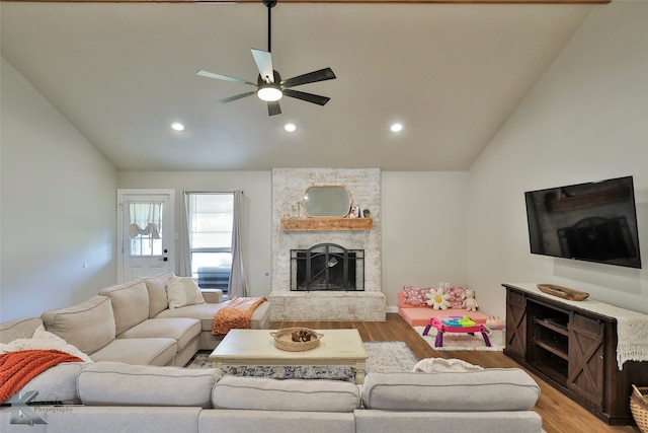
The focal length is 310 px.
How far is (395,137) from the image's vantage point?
474cm

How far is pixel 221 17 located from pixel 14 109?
274 centimetres

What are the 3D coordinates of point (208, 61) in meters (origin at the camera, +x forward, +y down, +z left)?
(3.61, -1.78, 1.34)

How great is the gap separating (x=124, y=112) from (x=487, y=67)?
468 cm

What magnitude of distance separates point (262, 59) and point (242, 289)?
12.9ft

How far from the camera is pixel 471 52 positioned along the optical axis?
345 cm

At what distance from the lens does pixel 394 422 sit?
124 cm

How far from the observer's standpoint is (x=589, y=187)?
275 centimetres

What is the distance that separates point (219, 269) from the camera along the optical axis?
18.2ft

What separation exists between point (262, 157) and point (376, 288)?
2.90 m

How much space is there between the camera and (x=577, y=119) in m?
3.21

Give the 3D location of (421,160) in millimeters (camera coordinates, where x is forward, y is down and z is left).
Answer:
(5230, -931, -1633)

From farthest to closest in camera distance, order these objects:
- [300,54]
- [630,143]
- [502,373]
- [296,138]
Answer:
[296,138] → [300,54] → [630,143] → [502,373]

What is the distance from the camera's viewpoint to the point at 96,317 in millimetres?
2605

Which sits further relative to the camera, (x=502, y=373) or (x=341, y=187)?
(x=341, y=187)

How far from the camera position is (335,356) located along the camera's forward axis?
254 centimetres

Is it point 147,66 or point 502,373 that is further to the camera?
point 147,66

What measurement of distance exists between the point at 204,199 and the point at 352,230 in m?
2.69

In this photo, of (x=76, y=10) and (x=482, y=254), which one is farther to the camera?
(x=482, y=254)

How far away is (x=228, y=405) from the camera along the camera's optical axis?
1.29 meters

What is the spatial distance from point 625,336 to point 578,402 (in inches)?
29.0

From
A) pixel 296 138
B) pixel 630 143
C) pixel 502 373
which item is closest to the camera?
pixel 502 373

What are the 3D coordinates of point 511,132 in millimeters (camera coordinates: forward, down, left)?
(4254, -1142, -2553)
